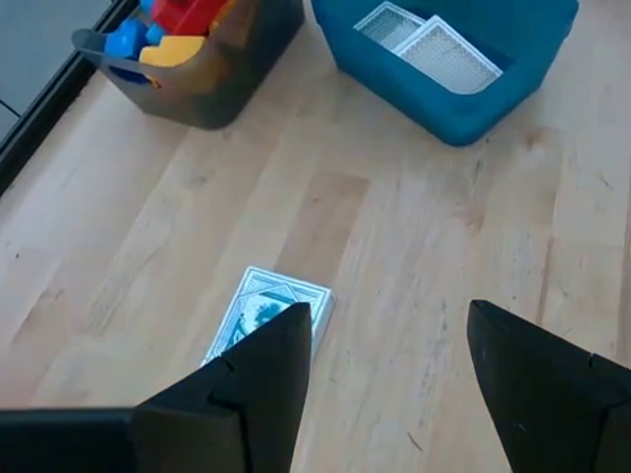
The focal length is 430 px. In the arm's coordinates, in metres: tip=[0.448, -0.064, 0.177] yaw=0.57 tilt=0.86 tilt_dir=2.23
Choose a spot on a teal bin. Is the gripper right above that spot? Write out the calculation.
Teal bin: at (475, 112)
Going straight down, the gripper lands at: (396, 410)
Error right in the picture ~ 0.067 m
Error up in the picture ~ 0.190 m
Picture right, in the arm's axes = (cos(yaw), sin(yaw)) = (cos(0.57), sin(0.57)) = (0.842, 0.540)
Picture up, in the arm's axes = (-sin(yaw), cos(yaw)) = (-0.540, 0.842)
Move = error right * picture right + error up * picture up = 0.067 * (0.842, 0.540) + 0.190 * (-0.540, 0.842) = (-0.046, 0.196) m
New position = tip + move = (0.448, -0.064) + (-0.046, 0.196) = (0.402, 0.132) m
Length of the move = sqrt((-0.046)**2 + 0.196**2) = 0.201 m
Lined up (within 0.02 m)? 0.201 >= 0.02, so no
